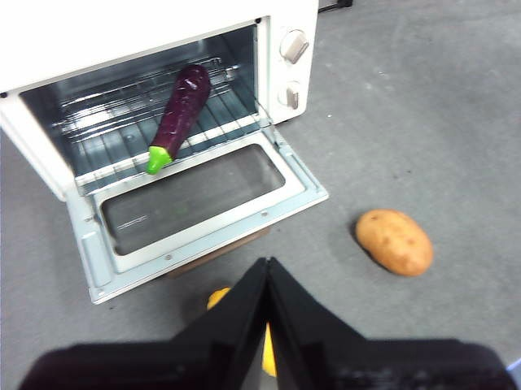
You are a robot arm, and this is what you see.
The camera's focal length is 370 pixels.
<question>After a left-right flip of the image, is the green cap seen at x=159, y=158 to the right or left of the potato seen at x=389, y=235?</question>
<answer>Right</answer>
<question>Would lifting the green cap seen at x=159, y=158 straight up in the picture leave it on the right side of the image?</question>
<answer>No</answer>
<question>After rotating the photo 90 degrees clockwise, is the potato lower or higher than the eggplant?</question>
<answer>Lower</answer>
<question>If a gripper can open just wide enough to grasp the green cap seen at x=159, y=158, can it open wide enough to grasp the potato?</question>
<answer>No</answer>
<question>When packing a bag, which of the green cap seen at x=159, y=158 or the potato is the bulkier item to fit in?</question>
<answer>The potato</answer>
